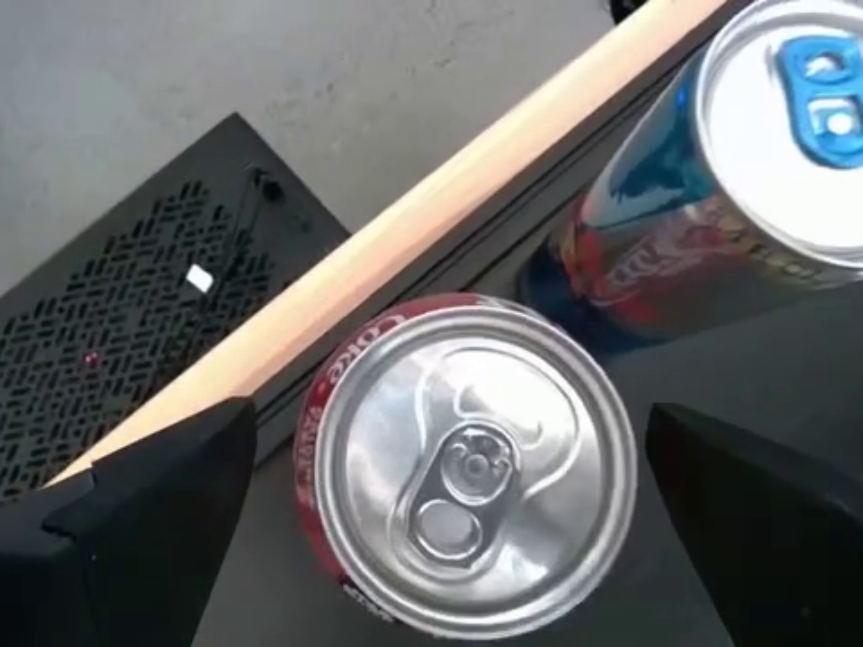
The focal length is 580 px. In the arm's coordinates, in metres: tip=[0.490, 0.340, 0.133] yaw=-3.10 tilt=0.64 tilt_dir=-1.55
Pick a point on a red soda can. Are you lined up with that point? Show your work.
Red soda can: pixel (462, 471)
Going straight down, the gripper lands at: (457, 430)
Gap right in the image ≈ 0.000 m
Gap up in the image ≈ -0.008 m
Image right, in the arm's axes = (cos(yaw), sin(yaw)) = (cos(-3.10), sin(-3.10)) = (-0.999, -0.042)
Image up, in the arm's axes = (-sin(yaw), cos(yaw)) = (0.042, -0.999)
Move = gap right * image right + gap up * image up = 0.000 * (-0.999, -0.042) + (-0.008) * (0.042, -0.999) = (0.000, 0.008) m
Target = tip + move = (0.490, 0.340) + (0.000, 0.008) = (0.490, 0.348) m
Distance to move = sqrt(0.000^2 + 0.008^2) = 0.008 m
Lined up (within 0.02 m)? 0.008 < 0.02, so yes
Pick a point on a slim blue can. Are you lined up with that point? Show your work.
Slim blue can: pixel (811, 146)
Going straight down, the gripper lands at: (457, 430)
Gap right in the image ≈ 0.058 m
Gap up in the image ≈ 0.044 m
Image right, in the arm's axes = (cos(yaw), sin(yaw)) = (cos(-3.10), sin(-3.10)) = (-0.999, -0.042)
Image up, in the arm's axes = (-sin(yaw), cos(yaw)) = (0.042, -0.999)
Move = gap right * image right + gap up * image up = 0.058 * (-0.999, -0.042) + 0.044 * (0.042, -0.999) = (-0.056, -0.046) m
Target = tip + move = (0.490, 0.340) + (-0.056, -0.046) = (0.434, 0.294) m
Distance to move = sqrt((-0.056)^2 + (-0.046)^2) = 0.072 m
Lined up (within 0.02 m)? 0.072 >= 0.02, so no
